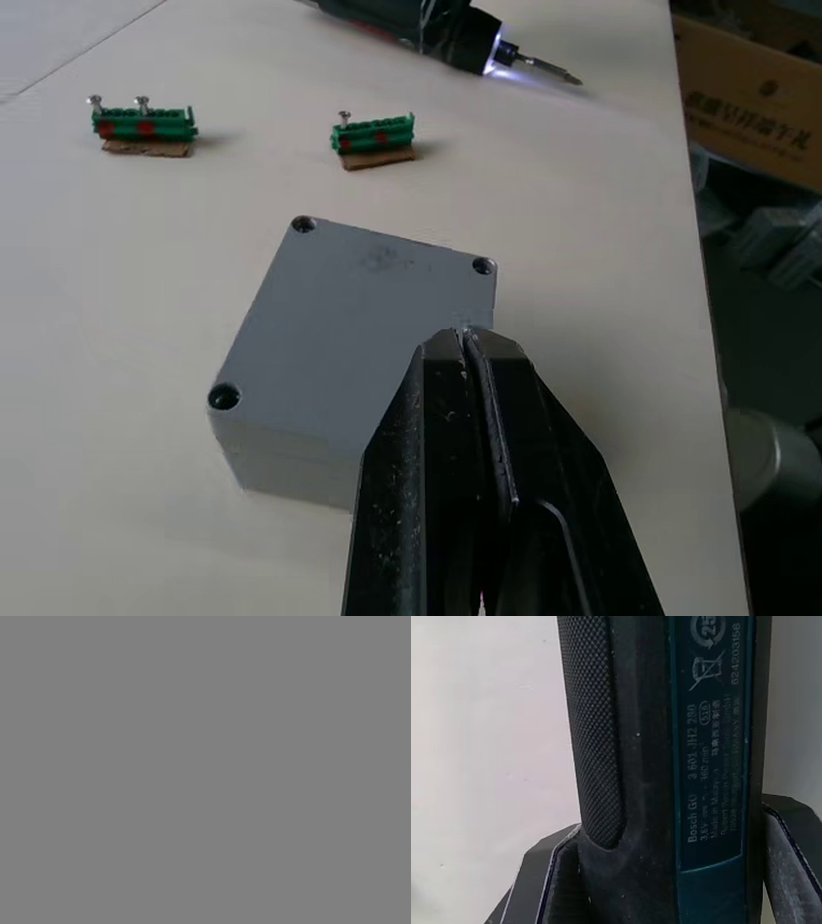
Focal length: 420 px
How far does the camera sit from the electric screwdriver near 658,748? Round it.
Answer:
roughly 6 cm
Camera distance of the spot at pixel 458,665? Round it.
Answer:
roughly 11 cm
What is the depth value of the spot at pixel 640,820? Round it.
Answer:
roughly 7 cm
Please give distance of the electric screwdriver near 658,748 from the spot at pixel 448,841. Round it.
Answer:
roughly 9 cm
